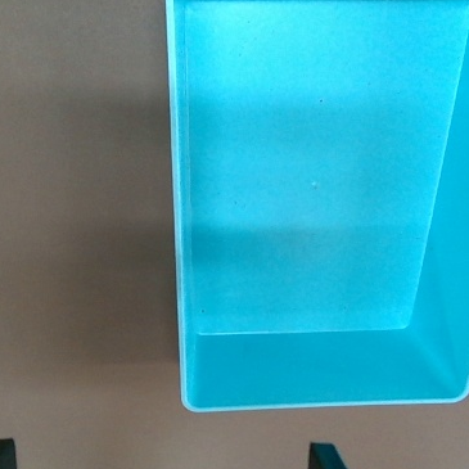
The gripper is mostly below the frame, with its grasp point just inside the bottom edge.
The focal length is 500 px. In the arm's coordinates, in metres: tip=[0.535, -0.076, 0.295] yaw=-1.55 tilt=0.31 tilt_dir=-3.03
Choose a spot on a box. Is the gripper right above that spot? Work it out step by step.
Box: pixel (327, 181)
Where the gripper would land: (171, 244)
Error right in the picture: about 0.134 m
Error up in the picture: about 0.016 m
Picture right, in the arm's axes = (cos(yaw), sin(yaw)) = (cos(-1.55), sin(-1.55)) = (0.021, -1.000)
Picture up, in the arm's axes = (-sin(yaw), cos(yaw)) = (1.000, 0.021)
Move = error right * picture right + error up * picture up = 0.134 * (0.021, -1.000) + 0.016 * (1.000, 0.021) = (0.019, -0.134) m
Target = tip + move = (0.535, -0.076) + (0.019, -0.134) = (0.554, -0.210) m
Distance to move = sqrt(0.019^2 + (-0.134)^2) = 0.135 m
Lined up (within 0.02 m)? 0.135 >= 0.02, so no
